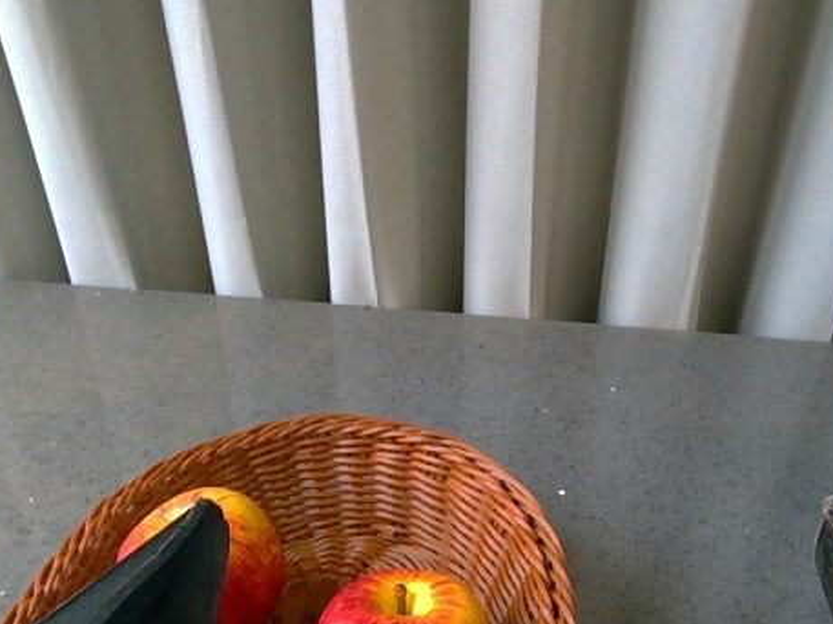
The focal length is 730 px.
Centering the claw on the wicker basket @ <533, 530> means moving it 3 centimeters right and 16 centimeters down.
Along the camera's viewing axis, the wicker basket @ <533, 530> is 34 centimeters out.
